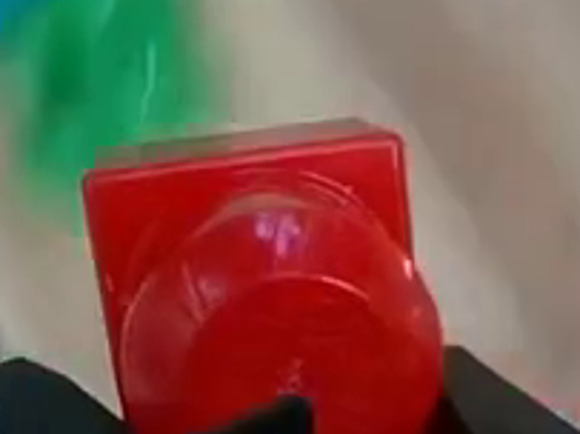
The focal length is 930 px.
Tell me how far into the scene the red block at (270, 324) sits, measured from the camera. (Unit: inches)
3.5
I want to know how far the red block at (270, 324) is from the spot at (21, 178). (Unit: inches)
10.0
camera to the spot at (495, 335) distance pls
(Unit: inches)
10.9
